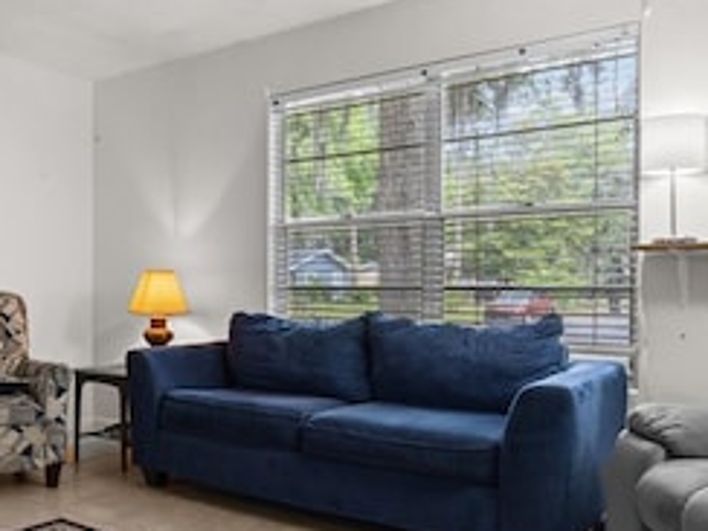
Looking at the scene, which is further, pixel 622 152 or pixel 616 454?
pixel 622 152

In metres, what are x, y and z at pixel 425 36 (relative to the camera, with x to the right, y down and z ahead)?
(0.30, -1.17, 4.17)

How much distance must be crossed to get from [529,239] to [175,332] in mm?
2235

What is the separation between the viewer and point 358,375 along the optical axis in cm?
368

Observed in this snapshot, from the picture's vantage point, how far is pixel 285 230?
178 inches

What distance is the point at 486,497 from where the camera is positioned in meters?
2.82

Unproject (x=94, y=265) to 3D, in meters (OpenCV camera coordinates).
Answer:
(-1.89, 0.00, 5.20)

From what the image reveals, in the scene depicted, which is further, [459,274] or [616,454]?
[459,274]

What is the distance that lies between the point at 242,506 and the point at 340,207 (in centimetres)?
177

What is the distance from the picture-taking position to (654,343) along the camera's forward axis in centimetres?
361

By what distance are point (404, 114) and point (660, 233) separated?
4.50ft

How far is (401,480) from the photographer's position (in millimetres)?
2966

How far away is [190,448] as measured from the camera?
3.50 m

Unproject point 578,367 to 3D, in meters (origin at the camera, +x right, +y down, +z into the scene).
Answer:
(0.83, 0.41, 3.25)

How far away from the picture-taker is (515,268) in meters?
3.95

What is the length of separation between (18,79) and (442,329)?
3.24 m

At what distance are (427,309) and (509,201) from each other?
663mm

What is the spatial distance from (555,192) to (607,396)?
3.57 feet

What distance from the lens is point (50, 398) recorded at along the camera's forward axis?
11.7 ft

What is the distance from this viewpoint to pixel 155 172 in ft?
16.2
